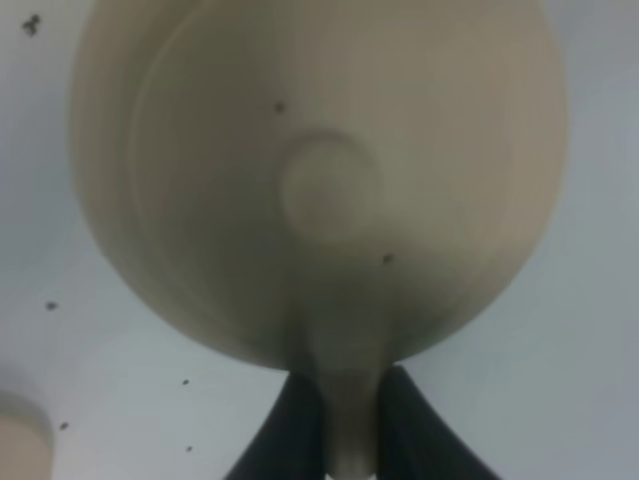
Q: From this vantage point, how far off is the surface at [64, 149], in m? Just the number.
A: 0.211
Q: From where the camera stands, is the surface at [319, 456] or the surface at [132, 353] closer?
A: surface at [319, 456]
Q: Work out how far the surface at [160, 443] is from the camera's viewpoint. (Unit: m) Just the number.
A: 0.328
